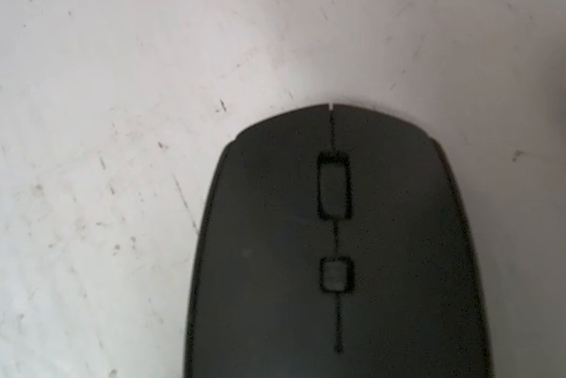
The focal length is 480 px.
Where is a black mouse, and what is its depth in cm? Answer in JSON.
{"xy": [337, 348], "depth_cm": 8.6}
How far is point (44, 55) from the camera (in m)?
0.14
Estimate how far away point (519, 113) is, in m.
0.13
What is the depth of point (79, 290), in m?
0.12
